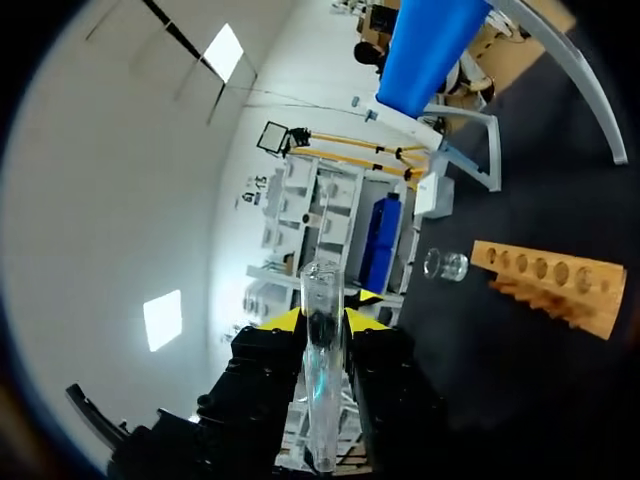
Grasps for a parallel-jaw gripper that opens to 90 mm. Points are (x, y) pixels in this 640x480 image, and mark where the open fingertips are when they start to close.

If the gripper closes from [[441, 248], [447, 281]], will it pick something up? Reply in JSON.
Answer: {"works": true}

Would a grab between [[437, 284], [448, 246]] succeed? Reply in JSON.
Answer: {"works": true}

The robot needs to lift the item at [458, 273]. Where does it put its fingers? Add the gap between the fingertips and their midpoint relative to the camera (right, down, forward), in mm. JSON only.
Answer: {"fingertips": [[438, 284], [445, 245]], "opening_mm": 84, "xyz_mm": [252, 68, 396]}

